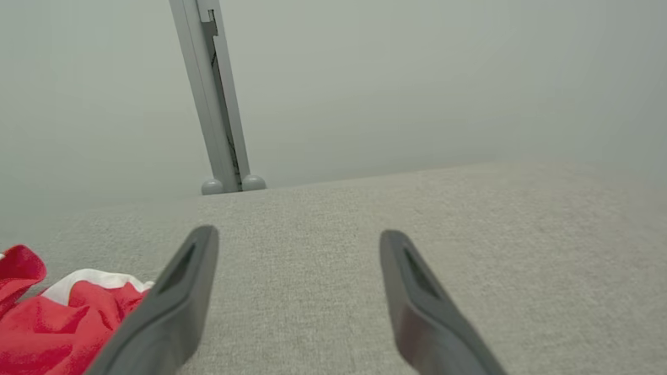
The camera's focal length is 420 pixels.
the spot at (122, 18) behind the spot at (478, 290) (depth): 12.5 in
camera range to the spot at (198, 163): 26.3 in
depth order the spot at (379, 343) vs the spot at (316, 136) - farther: the spot at (316, 136)
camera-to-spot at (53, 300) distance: 8.7 in
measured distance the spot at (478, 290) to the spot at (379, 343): 3.0 in
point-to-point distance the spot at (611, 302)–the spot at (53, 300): 12.6 in
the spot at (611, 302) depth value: 9.4 in
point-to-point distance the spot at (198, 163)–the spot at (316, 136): 7.8 in
